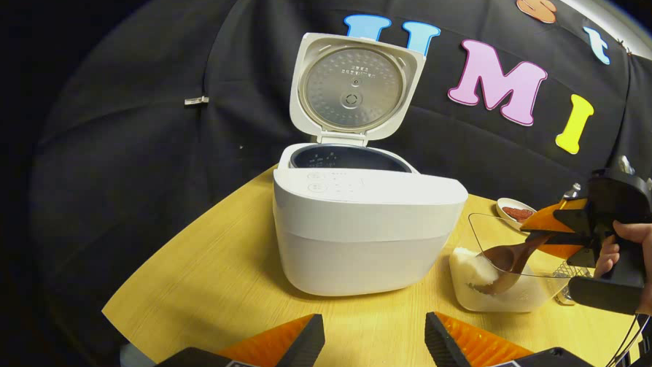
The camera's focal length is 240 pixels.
Query: Point <444, 360> is how far from the camera (mm)? A rough figure will do. Return JSON.
Result: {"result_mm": 74}
Query: Which is the closer of the two, point <280, 109> or point <302, 214>? Return JSON.
Result: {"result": "point <302, 214>"}
Query: Not the pixel distance, the real one: how far is point <444, 360> from point <517, 90> (mm)? A rough figure will do. Return JSON.
Result: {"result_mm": 902}
Query: I'd like the distance from the camera to point <517, 90>. Give it in mm. A rough figure will do. Return JSON.
Result: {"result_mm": 547}
Query: Range to point <332, 160> (mm)? A rough figure will do. Return JSON.
Result: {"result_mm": 464}
Query: What's the z-distance of point <532, 350> from the camera (mm)? A rough figure will do. Return JSON.
Result: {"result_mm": 149}
Query: How far is point <413, 138> from point <280, 109> (mm)? A rough figure will do. Return JSON.
Result: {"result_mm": 492}
Query: So how far away from us is point <413, 138> in this picture (mm)? A rough figure will do. Return JSON.
Result: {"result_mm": 744}
